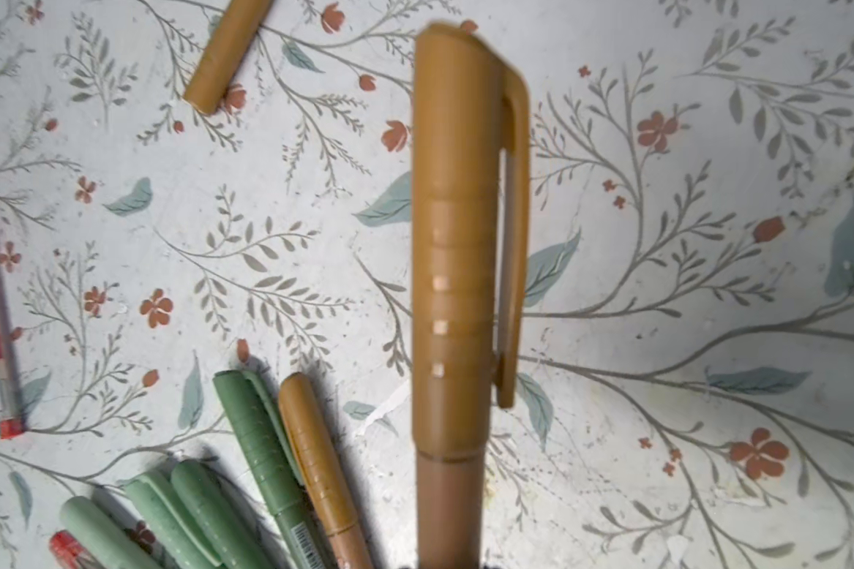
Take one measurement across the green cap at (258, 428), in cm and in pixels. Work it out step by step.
Physical size ~ 5.5 cm
Edge pixels: (234, 371), (291, 506)
Size in the image = sqrt((291 - 234)**2 + (506 - 371)**2) = 147 px
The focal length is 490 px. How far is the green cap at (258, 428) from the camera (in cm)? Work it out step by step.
Depth = focal length * physical size / size in the image = 490 * 5.5 / 147 = 18.3 cm
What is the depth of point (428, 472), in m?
0.07
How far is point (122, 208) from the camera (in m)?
0.23
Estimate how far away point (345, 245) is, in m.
0.20
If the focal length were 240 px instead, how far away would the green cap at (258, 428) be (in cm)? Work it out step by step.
Depth = focal length * physical size / size in the image = 240 * 5.5 / 147 = 9.0 cm
